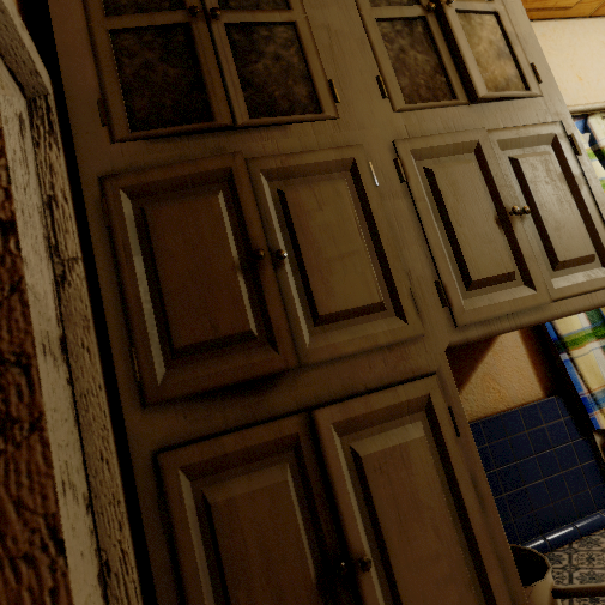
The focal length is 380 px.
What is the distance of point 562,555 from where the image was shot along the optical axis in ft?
4.17

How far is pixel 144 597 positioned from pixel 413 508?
517 mm

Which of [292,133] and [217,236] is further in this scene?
[292,133]

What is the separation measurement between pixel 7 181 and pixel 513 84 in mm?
1249

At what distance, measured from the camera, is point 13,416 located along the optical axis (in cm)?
49

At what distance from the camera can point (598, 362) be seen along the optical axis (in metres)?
1.56

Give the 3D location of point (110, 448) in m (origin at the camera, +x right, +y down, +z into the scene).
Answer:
(-0.34, 0.26, 0.64)

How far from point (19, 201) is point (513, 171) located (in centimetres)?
113

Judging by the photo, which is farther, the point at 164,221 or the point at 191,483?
the point at 164,221

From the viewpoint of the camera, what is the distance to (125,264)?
2.41ft

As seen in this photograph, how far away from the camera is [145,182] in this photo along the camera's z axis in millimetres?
777

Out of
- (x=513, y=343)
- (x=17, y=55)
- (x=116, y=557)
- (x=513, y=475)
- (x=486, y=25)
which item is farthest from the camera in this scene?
(x=513, y=343)

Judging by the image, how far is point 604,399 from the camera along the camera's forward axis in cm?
147

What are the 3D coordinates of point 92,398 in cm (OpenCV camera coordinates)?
(-37, 17, 65)

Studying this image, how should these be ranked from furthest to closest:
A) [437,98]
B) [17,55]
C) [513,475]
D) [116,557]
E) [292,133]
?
1. [513,475]
2. [437,98]
3. [292,133]
4. [17,55]
5. [116,557]

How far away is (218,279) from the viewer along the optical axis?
753mm

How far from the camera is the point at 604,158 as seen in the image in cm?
180

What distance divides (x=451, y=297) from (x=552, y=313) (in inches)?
10.8

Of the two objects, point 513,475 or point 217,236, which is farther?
point 513,475

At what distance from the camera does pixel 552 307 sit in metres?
0.97

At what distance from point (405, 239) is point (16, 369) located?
0.80m

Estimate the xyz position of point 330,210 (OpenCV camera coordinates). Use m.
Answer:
(0.06, -0.21, 0.88)

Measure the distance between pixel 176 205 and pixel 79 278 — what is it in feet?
0.78
